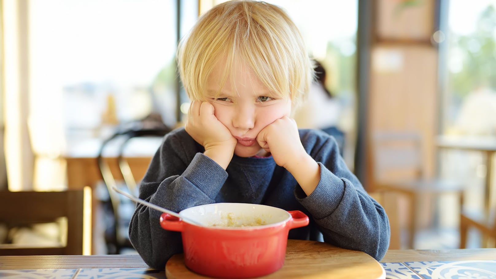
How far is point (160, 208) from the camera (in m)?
0.501
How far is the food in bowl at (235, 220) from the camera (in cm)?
59.1
